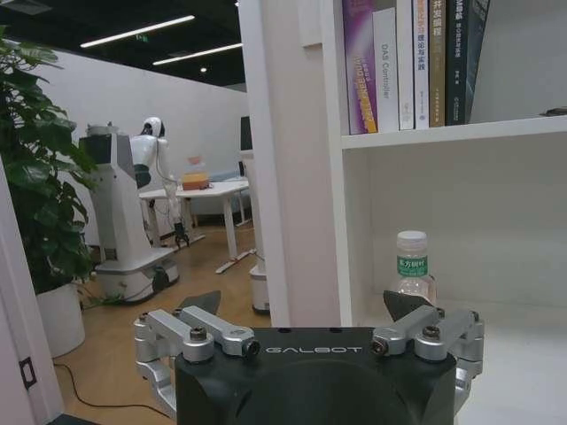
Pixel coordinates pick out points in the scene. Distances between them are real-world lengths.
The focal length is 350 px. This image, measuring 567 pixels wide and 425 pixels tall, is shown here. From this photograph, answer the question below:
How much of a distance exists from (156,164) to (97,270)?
0.960 meters

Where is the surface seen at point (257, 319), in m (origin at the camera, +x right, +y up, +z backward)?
(-0.172, -0.655, -2.218)

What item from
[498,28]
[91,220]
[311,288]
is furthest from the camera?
[91,220]

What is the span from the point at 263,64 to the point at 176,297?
2.313 metres

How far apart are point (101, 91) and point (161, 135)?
5.499 ft

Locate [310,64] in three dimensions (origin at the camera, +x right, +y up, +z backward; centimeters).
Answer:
(5.5, 31.7, -72.1)

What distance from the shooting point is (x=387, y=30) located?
48.8 centimetres

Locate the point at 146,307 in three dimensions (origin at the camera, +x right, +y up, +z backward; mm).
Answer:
(-1005, -666, -2531)

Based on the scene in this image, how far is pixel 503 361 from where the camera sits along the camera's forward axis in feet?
1.663

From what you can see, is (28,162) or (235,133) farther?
(235,133)

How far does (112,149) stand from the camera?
7.985ft

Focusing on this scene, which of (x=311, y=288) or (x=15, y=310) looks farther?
(x=15, y=310)

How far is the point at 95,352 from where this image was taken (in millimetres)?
2020

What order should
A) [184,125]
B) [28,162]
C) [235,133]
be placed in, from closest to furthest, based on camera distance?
1. [28,162]
2. [184,125]
3. [235,133]

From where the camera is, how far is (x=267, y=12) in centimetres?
72.9

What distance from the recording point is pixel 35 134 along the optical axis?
1778 mm

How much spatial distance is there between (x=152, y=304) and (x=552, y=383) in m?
2.553

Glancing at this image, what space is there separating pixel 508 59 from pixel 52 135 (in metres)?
2.007

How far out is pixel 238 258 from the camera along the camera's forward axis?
3378mm

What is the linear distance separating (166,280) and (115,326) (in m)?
0.630

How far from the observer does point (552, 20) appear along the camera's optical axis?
0.558 metres

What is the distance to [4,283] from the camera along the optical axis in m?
1.345

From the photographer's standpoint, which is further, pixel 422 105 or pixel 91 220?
pixel 91 220
